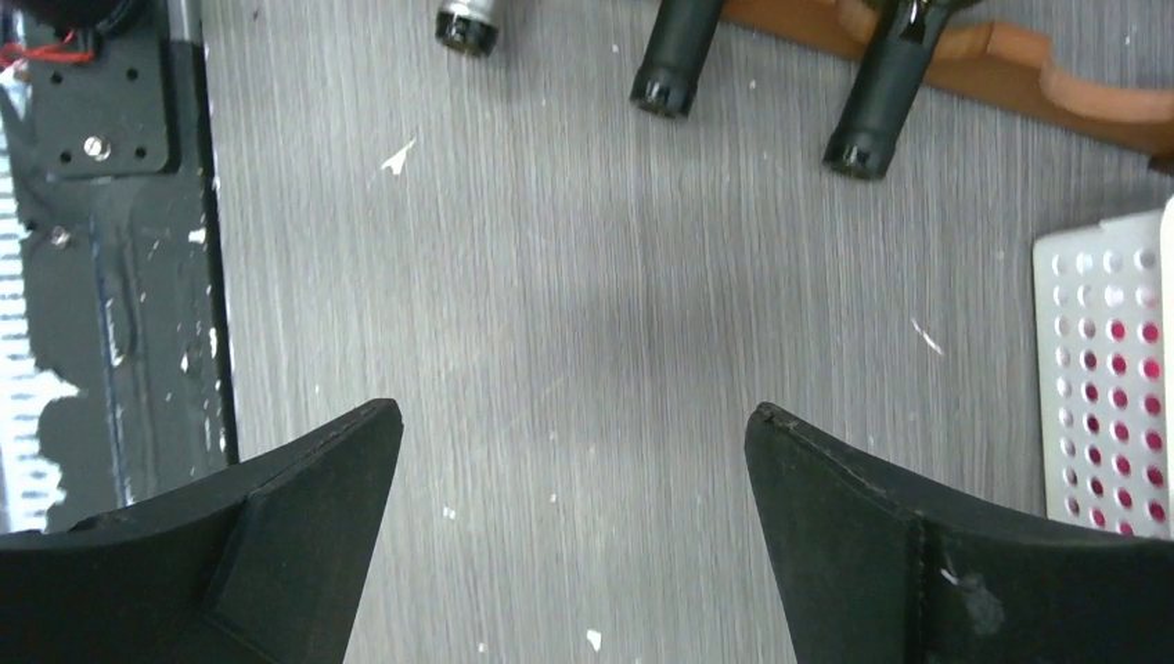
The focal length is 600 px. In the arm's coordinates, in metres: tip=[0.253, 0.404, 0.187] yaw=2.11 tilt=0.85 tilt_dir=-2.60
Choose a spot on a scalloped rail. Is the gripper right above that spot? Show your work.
Scalloped rail: pixel (996, 68)
Where the gripper would land: (571, 364)
Error right in the picture ≈ 0.193 m
Error up in the picture ≈ 0.137 m
Picture right, in the arm's axes = (cos(yaw), sin(yaw)) = (cos(2.11), sin(2.11)) = (-0.513, 0.858)
Picture up, in the arm's axes = (-sin(yaw), cos(yaw)) = (-0.858, -0.513)
Move = error right × picture right + error up × picture up = 0.193 × (-0.513, 0.858) + 0.137 × (-0.858, -0.513) = (-0.217, 0.095) m
New position = tip + move = (0.253, 0.404) + (-0.217, 0.095) = (0.036, 0.499) m
Length of the move = √((-0.217)² + 0.095²) = 0.237 m
Lined up (within 0.02 m)? 0.237 ≥ 0.02, so no
